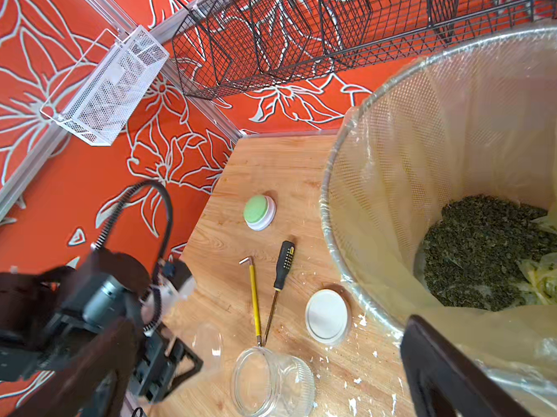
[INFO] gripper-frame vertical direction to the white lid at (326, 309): down
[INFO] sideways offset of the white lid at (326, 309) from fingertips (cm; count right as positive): 9.6
